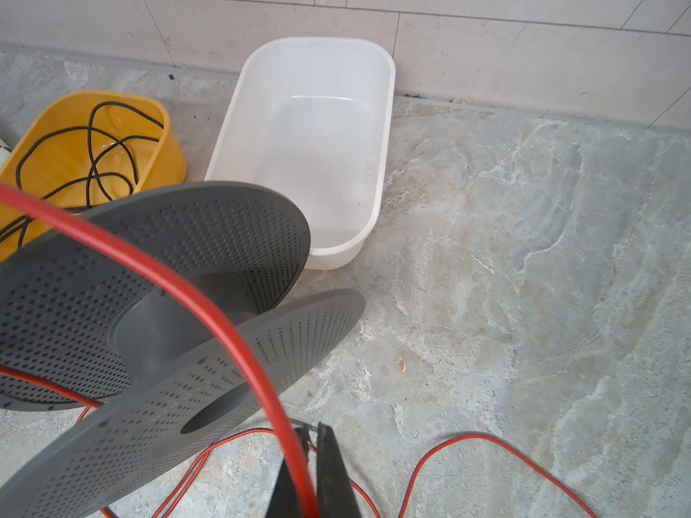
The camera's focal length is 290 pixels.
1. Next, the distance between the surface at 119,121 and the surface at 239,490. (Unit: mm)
402 millimetres
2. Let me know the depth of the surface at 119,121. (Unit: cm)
33 centimetres
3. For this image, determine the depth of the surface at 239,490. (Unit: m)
0.22 metres
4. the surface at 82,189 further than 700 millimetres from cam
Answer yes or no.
no
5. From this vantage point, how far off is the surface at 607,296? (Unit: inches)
12 inches
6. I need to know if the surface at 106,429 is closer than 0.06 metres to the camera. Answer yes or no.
no
